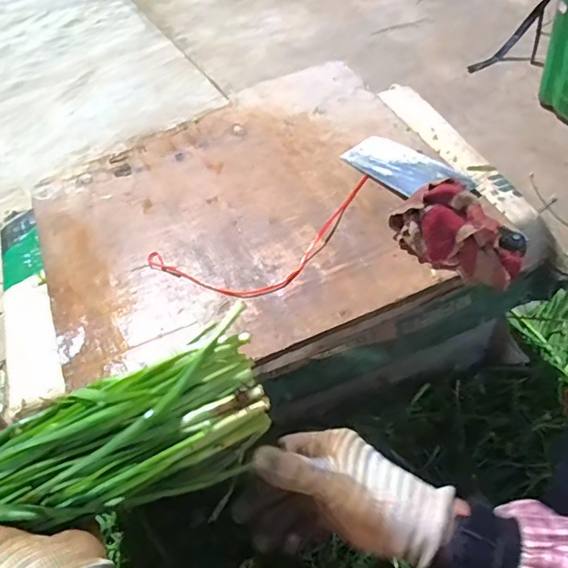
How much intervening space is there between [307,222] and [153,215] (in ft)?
0.652

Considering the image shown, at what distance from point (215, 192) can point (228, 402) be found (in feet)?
1.319

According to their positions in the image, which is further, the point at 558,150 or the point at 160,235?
the point at 558,150

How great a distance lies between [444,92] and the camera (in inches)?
65.94

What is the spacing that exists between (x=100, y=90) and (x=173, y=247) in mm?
1368

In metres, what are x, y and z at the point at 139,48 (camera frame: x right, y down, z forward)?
(-0.509, -0.830, 1.882)

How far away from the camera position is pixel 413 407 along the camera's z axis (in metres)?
0.743

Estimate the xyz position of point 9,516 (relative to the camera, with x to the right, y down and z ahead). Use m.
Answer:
(-0.166, 0.141, 0.304)

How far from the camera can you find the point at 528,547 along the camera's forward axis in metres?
0.299

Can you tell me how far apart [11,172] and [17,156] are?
70 millimetres

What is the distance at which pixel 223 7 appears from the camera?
2137mm

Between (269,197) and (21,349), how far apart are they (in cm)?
34.4

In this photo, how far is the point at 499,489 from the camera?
2.153 ft

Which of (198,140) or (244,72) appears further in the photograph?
(244,72)

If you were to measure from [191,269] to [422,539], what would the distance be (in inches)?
15.36

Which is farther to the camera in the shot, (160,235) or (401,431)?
(401,431)

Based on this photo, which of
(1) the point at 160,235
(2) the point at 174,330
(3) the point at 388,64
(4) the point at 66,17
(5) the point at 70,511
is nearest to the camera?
(5) the point at 70,511

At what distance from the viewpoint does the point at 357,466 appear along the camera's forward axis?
13.33 inches

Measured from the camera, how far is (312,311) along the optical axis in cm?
53.6

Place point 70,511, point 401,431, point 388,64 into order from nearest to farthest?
point 70,511, point 401,431, point 388,64

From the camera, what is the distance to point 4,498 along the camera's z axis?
309 millimetres

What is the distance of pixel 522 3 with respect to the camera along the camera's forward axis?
1911mm

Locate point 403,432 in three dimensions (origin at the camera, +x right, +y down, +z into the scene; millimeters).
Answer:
(181, 225, 734)
